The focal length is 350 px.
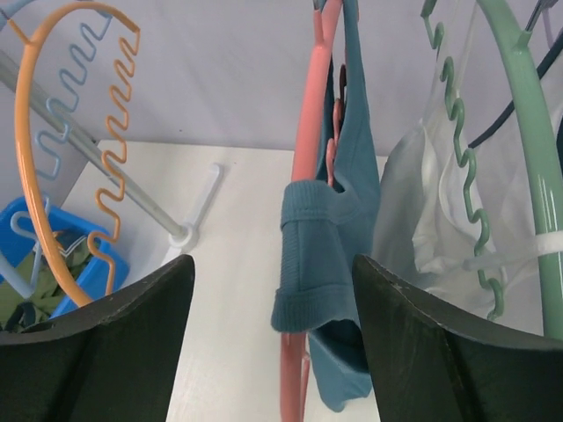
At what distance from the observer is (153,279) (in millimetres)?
109

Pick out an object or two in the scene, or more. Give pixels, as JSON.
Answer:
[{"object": "green hanger", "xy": [531, 173]}]

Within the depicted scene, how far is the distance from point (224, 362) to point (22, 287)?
37.4 cm

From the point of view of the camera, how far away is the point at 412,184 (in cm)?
35.3

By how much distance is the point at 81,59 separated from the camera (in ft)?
2.328

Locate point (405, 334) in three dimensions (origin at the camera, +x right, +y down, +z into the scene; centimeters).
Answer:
(3.2, 3.1, 8.9)

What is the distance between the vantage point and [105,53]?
68.3 cm

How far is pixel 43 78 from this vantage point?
0.807 metres

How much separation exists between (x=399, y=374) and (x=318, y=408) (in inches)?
20.01

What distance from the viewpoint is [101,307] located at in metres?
0.087

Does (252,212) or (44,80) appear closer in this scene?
(252,212)

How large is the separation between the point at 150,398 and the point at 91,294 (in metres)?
0.608

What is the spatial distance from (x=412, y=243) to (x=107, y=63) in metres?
0.697

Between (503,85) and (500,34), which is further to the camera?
(503,85)

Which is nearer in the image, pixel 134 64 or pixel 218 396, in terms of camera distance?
pixel 218 396

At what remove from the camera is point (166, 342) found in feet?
0.362

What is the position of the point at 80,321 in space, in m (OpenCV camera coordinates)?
(-0.045, 0.024, 0.077)

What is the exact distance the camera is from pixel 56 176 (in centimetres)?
89.1
